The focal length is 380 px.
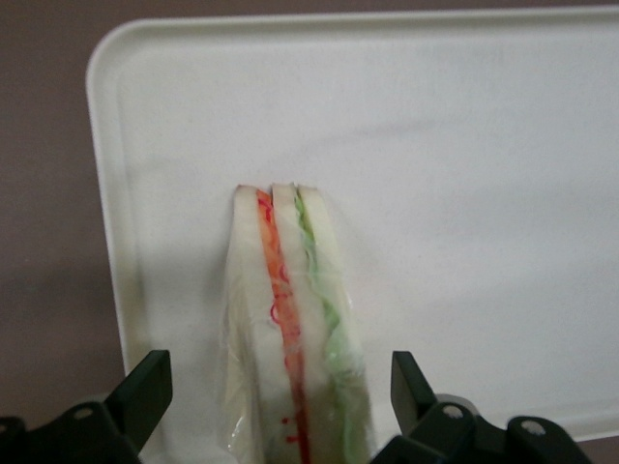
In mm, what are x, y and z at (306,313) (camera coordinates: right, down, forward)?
(-3, 33, 161)

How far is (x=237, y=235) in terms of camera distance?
18.9cm

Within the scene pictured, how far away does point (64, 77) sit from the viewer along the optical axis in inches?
7.87

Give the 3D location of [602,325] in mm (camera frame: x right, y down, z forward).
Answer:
(193, 59, 248)

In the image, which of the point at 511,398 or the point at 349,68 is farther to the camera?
the point at 511,398

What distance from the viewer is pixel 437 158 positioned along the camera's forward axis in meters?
0.225

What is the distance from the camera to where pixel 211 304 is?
21.7 centimetres

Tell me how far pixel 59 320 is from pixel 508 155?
0.282 metres

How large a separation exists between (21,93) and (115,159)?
0.058 metres

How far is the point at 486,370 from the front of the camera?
24.1 cm

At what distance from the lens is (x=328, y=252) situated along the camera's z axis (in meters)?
0.191

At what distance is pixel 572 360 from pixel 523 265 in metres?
0.075

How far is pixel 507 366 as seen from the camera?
243mm

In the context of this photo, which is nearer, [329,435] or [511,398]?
[329,435]

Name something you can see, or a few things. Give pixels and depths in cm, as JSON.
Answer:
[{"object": "sandwich", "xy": [289, 329], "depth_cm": 15.5}, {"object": "cream tray", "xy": [464, 144], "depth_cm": 22.6}]

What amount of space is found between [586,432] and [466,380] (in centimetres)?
9.5

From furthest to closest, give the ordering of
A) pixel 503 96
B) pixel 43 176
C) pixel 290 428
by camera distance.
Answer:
pixel 503 96 > pixel 43 176 > pixel 290 428

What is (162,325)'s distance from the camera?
0.215 metres
